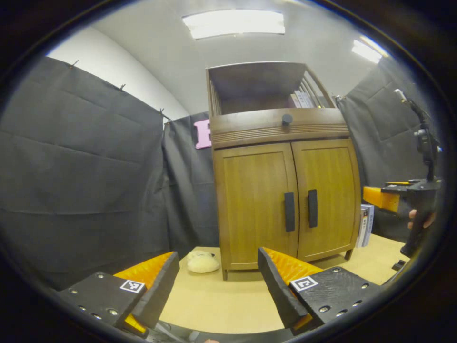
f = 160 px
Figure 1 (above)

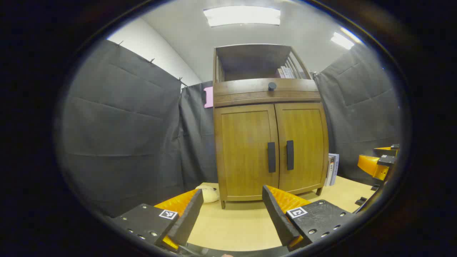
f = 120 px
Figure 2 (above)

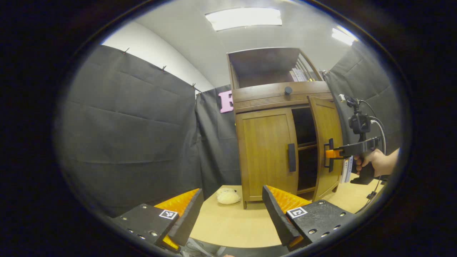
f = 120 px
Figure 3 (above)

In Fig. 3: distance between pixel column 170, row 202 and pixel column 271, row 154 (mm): 317
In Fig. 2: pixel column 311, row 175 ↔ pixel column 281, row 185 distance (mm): 123
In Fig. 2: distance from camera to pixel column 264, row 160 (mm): 323
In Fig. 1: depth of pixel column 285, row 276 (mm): 78
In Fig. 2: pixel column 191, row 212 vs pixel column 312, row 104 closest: pixel column 191, row 212
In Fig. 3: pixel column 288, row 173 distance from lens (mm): 308
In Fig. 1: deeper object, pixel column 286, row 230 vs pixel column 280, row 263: pixel column 286, row 230
